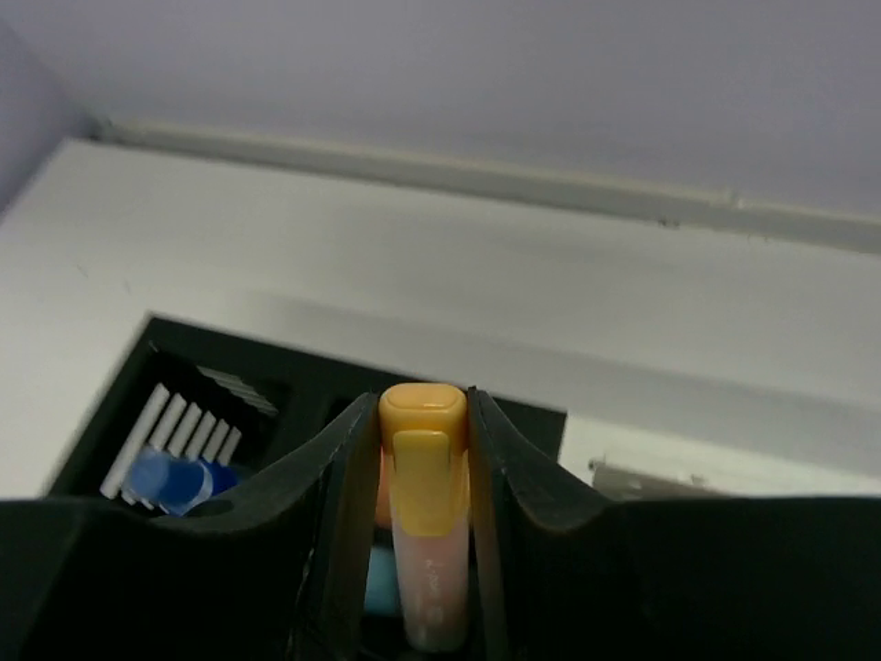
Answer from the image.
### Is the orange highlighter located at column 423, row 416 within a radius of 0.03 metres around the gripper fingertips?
yes

